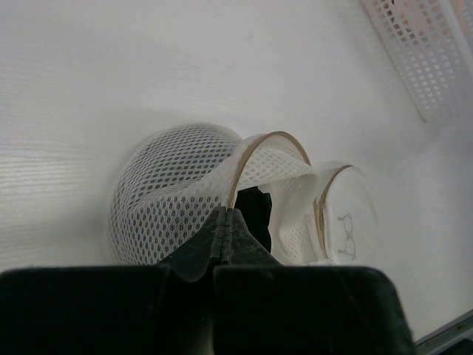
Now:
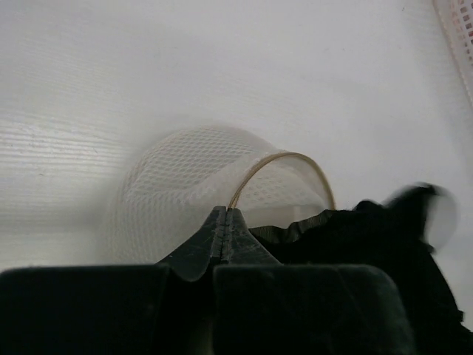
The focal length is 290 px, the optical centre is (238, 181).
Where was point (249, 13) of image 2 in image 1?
[162, 10]
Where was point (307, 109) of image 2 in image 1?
[237, 97]
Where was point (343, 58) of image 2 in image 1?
[266, 43]
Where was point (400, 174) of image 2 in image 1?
[339, 147]
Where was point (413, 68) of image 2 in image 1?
[337, 45]
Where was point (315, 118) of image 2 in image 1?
[246, 106]
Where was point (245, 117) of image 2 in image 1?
[175, 114]
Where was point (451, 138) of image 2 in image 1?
[382, 107]
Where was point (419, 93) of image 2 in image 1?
[346, 68]
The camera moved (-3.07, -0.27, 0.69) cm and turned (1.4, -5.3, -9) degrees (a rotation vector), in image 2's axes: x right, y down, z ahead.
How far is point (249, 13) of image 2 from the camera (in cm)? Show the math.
In image 1: (162, 10)
Lens distortion: small
Without the rotation = (162, 10) rotated by (-1.4, 5.3, 9) degrees = (217, 15)
Shift in x = 217 − 249 = -32 px
Pixels from centre = 217 − 238 = -21 px
Depth = (focal length × move right − pixels from centre × move ahead) ÷ shift = (290 × (-3.07) − (-21) × 0.69) ÷ (-32) = (-890.3 − (-14.49)) ÷ (-32) = -875.81 ÷ (-32) = 27.4 cm
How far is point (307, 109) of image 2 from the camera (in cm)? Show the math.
In image 1: (237, 97)
Lens distortion: small
Without the rotation = (237, 97) rotated by (-1.4, 5.3, 9) degrees = (276, 107)
Shift in x = 276 − 307 = -31 px
Pixels from centre = 276 − 238 = 38 px
Depth = (focal length × move right − pixels from centre × move ahead) ÷ shift = (290 × (-3.07) − 38 × 0.69) ÷ (-31) = (-890.3 − 26.22) ÷ (-31) = -916.52 ÷ (-31) = 29.6 cm
